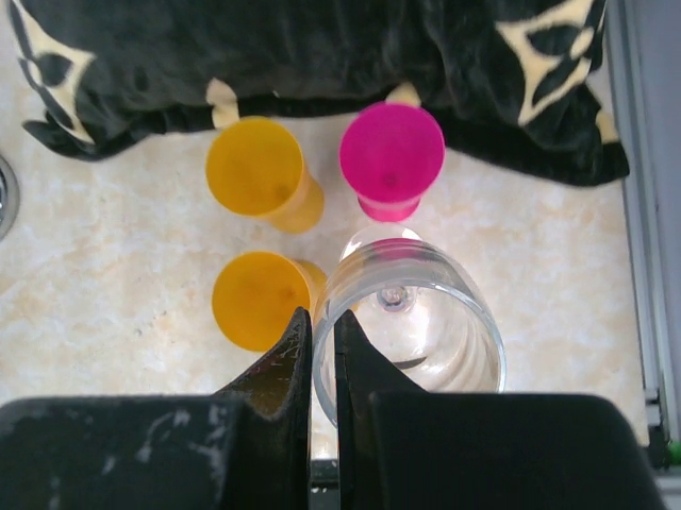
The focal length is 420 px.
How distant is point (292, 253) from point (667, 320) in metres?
0.434

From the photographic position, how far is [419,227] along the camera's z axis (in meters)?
0.491

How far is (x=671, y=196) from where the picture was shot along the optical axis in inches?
17.97

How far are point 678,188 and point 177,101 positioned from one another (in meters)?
0.556

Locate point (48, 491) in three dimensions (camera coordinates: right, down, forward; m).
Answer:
(-0.021, 0.016, 0.029)

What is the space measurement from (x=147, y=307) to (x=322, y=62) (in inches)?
14.08

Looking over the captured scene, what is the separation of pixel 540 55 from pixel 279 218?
0.891 feet

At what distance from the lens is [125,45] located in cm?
37.7

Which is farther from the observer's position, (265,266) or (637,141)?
(637,141)

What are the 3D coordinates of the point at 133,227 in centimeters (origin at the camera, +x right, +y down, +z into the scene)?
(-26.1, -3.9, 52.4)

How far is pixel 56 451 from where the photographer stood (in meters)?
0.031

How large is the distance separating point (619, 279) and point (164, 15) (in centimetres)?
53.7

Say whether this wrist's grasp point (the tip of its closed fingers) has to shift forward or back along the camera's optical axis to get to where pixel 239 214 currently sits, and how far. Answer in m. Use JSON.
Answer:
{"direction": "forward", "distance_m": 0.192}

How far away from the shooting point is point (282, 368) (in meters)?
0.090

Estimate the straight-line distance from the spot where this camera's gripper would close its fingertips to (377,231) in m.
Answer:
0.355

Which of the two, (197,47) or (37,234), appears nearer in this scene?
(197,47)

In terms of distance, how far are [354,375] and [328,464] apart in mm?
458

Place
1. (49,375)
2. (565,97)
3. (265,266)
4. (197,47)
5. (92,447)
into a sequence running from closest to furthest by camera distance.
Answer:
(92,447) → (265,266) → (197,47) → (565,97) → (49,375)

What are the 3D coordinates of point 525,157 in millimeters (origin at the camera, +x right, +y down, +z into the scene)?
(209, -114, 468)

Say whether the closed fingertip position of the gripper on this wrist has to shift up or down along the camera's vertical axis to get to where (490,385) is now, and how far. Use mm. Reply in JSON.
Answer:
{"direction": "down", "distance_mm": 27}

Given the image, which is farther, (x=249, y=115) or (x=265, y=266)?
(x=249, y=115)

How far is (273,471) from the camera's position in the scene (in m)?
0.046

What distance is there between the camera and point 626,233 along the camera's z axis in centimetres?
47.1

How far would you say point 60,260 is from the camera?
0.532 meters

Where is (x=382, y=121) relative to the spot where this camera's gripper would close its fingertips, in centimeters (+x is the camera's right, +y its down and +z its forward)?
(3.9, -13.3, 19.5)

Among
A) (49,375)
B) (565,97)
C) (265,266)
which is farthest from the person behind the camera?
(49,375)

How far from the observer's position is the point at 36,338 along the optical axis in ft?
1.747
